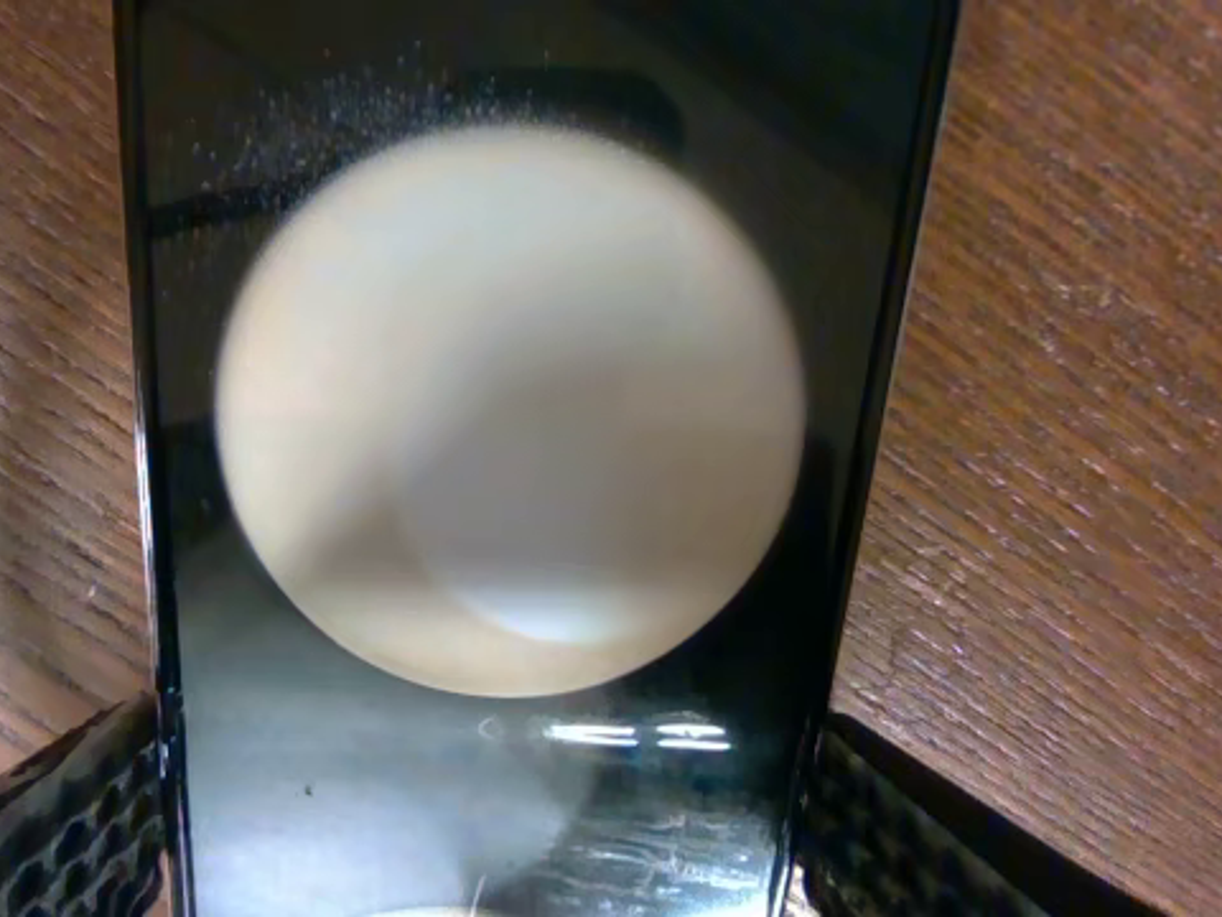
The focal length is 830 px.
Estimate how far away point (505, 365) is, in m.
0.078
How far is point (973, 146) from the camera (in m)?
0.080
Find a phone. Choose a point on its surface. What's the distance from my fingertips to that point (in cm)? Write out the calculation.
Where the fingertips would meet: pixel (491, 752), depth ~ 9.5 cm
Phone: pixel (378, 793), depth ~ 9.3 cm
Forward = object depth - fingertip depth = 9.3 - 9.5 = -0.2 cm
Right of the fingertips ~ -1.3 cm
Down from the fingertips ~ 0.4 cm
Total distance = sqrt(forward**2 + right**2 + down**2) = sqrt((-0.2)**2 + (-1.3)**2 + 0.4**2) = 1.4 cm
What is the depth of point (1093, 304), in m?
0.084
